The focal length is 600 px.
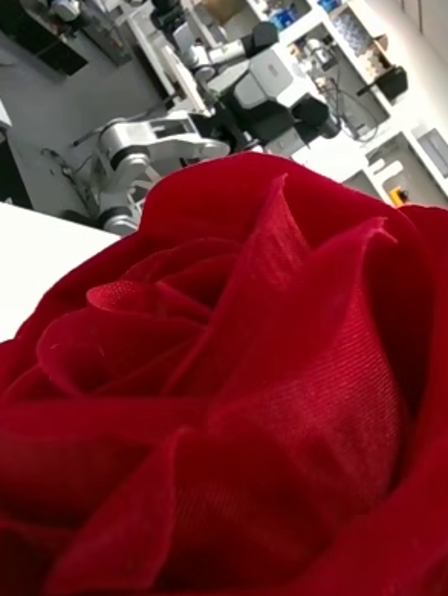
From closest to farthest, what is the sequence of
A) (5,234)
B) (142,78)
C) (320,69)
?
1. (5,234)
2. (320,69)
3. (142,78)

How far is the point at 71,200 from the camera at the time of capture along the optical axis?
2.449m

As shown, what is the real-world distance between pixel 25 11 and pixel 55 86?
46.5 cm

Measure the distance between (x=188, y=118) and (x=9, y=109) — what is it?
3.739 feet

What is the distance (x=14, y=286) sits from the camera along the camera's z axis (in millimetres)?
650

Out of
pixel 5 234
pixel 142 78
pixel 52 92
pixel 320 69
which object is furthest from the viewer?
pixel 142 78

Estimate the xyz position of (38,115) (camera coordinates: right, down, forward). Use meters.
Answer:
(-0.972, -0.964, 3.159)

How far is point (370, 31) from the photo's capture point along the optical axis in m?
5.405

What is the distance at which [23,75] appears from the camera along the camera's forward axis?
3273 mm

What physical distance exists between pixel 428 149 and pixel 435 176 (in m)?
0.285

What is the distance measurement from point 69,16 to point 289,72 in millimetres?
2285

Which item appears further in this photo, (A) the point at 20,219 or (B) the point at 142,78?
(B) the point at 142,78

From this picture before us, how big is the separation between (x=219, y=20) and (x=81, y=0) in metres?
2.651

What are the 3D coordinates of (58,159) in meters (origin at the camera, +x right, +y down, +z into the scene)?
(-0.755, -0.638, 2.771)

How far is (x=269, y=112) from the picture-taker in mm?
2132

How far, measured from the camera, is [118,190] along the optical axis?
2290 mm

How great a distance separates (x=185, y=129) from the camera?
2.189 metres

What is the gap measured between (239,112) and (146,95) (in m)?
3.847

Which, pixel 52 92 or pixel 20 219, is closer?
pixel 20 219

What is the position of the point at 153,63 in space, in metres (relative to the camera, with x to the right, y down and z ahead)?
(-0.737, -2.446, 6.108)

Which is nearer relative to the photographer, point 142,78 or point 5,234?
point 5,234

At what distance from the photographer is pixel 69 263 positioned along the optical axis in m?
0.788

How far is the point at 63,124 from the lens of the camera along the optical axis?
3.396m
